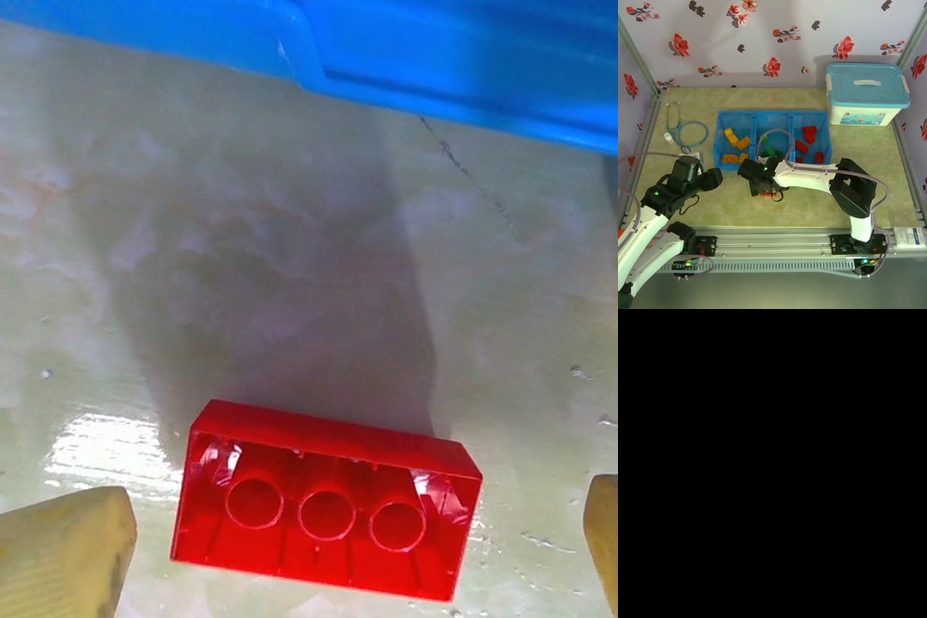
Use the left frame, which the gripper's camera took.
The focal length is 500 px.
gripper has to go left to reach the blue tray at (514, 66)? No
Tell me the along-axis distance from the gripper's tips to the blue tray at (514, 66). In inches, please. 0.6 inches ahead.
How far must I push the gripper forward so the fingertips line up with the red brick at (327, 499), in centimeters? 1.3 centimeters or so.
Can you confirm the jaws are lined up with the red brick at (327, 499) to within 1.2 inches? Yes
